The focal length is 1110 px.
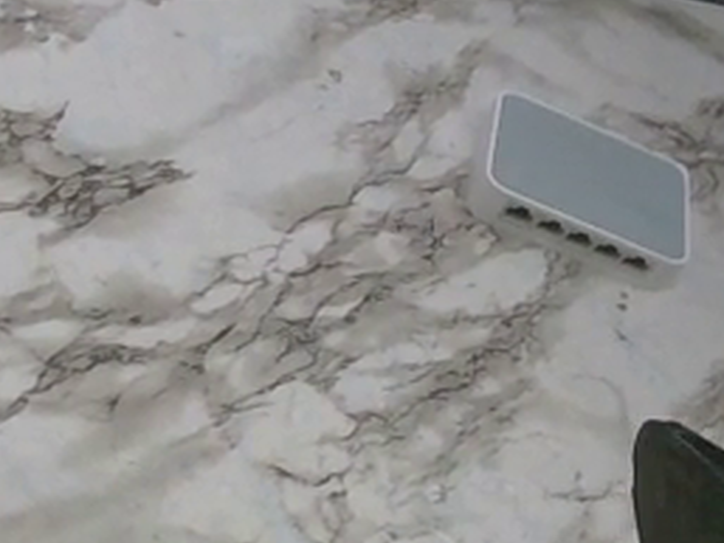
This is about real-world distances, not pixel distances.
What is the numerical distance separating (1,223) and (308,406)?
132 millimetres

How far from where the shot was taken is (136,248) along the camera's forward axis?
423 millimetres

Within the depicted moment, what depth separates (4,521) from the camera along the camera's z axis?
1.124ft

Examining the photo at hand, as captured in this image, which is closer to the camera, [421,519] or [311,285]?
[421,519]

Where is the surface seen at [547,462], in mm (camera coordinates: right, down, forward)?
(73, 76, 434)

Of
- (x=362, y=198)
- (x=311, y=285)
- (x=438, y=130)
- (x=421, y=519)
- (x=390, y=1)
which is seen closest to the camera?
(x=421, y=519)

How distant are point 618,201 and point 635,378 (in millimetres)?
85

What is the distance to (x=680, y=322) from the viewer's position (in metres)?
0.510

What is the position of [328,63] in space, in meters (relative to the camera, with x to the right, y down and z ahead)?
(-0.016, -0.098, 0.526)

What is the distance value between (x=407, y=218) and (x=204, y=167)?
3.58 inches

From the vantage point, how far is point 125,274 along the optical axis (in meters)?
0.414

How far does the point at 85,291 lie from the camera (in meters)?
0.403

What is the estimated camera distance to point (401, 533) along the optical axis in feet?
1.287

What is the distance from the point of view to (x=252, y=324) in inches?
16.60

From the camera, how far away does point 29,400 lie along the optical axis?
0.370 m

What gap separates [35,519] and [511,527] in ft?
0.566

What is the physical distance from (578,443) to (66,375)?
204 millimetres

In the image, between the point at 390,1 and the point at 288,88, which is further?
the point at 390,1

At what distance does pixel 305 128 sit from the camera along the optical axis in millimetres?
495

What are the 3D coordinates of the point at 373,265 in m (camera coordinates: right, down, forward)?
(0.005, -0.002, 0.462)

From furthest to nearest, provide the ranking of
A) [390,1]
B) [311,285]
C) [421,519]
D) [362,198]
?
[390,1] > [362,198] > [311,285] > [421,519]

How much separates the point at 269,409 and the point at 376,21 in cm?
23.8
